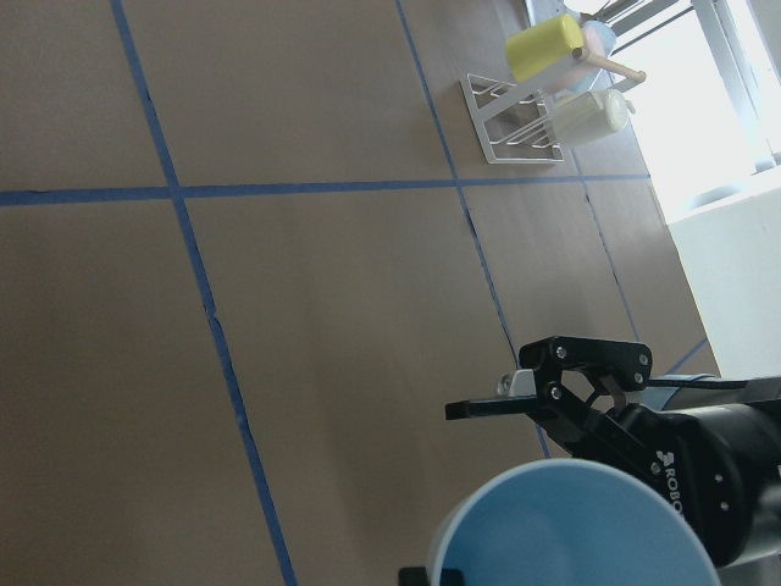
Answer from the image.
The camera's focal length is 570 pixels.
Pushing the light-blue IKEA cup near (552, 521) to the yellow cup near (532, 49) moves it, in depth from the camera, farther
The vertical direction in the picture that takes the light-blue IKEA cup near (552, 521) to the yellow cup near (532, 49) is up.
